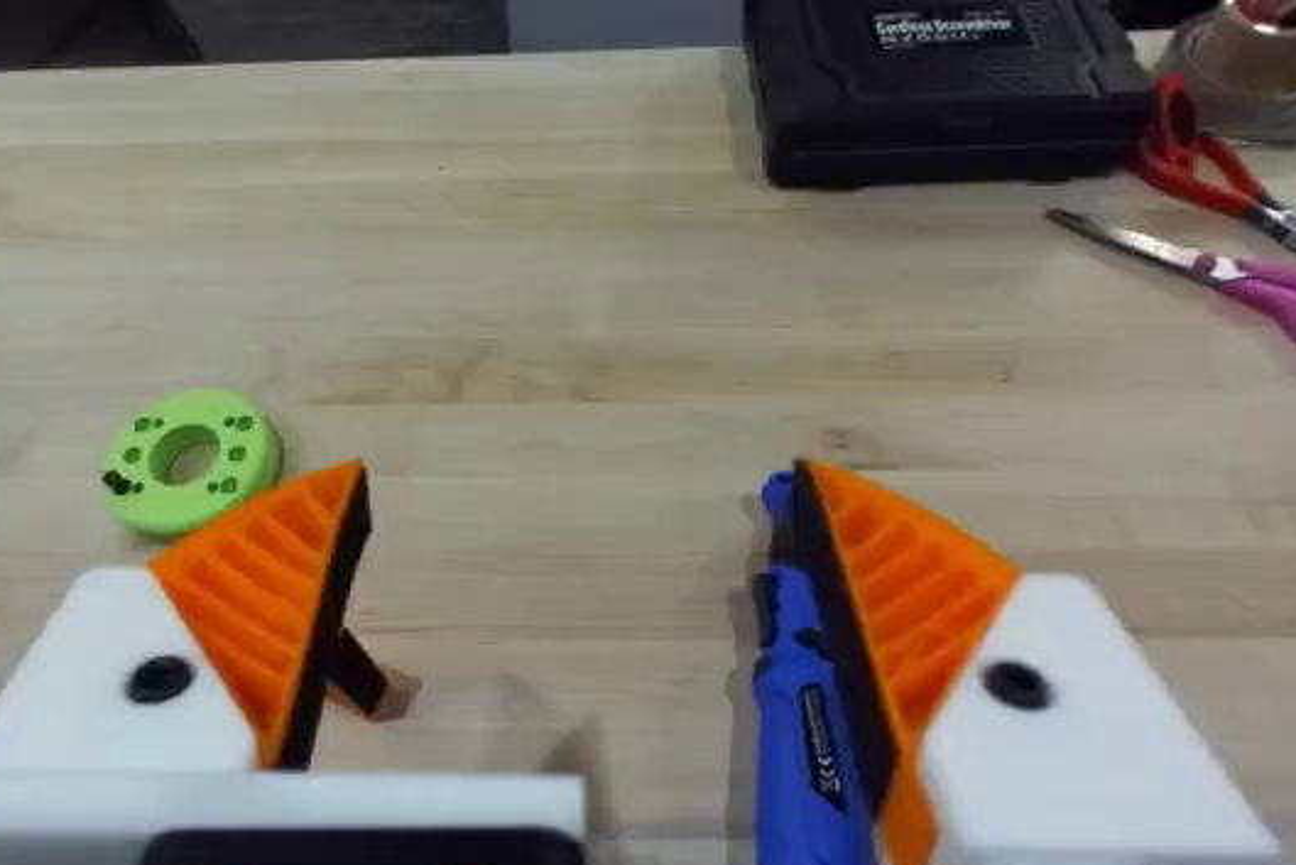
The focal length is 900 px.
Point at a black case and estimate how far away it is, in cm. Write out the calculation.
Position in the image: (917, 89)
Endpoints: (755, 94), (1150, 94)
Size in pixels = 1150 - 755 = 395 px
Real size: about 23.0 cm
Depth = focal length * real size / size in pixels = 900 * 23.0 / 395 = 52.4 cm
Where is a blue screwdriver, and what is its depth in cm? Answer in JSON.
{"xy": [814, 812], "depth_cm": 35.1}
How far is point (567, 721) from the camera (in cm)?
41.6
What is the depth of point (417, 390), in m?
0.518
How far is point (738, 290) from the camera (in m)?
0.544
